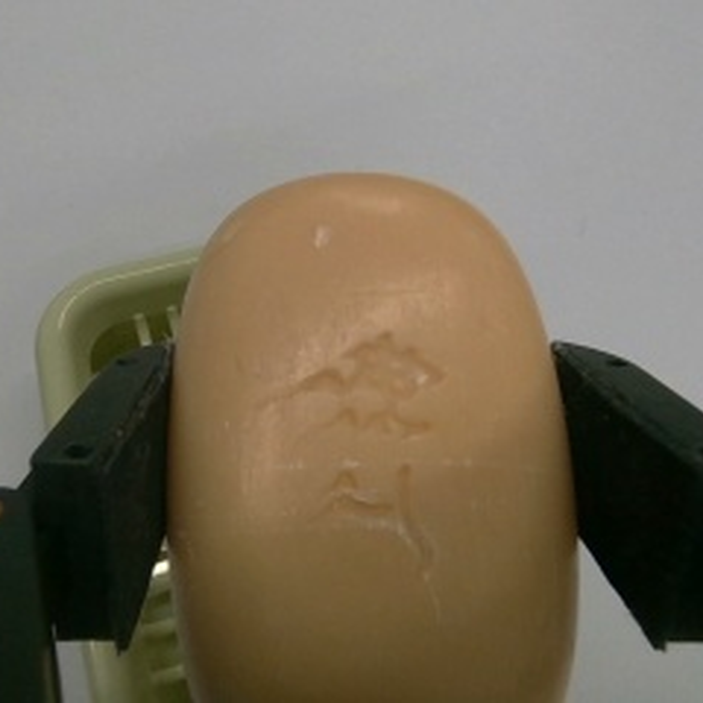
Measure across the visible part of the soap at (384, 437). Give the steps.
Real size ~ 5.1 cm
Opposite edges: (171, 437), (563, 437)
Apparent size = 563 - 171 = 392 px
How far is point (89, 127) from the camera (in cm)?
22.3
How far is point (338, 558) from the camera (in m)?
0.072
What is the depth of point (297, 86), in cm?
23.6
